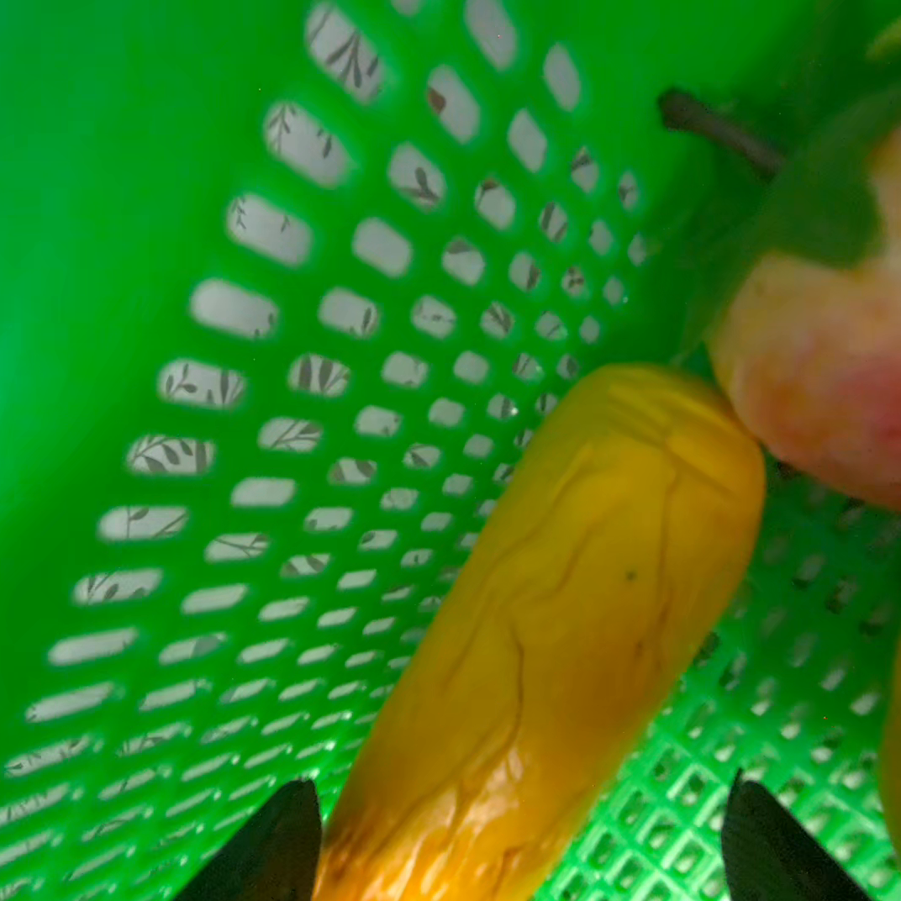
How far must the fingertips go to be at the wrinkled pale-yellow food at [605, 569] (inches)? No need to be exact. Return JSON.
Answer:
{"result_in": 2}
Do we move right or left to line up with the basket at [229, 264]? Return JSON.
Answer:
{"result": "left"}
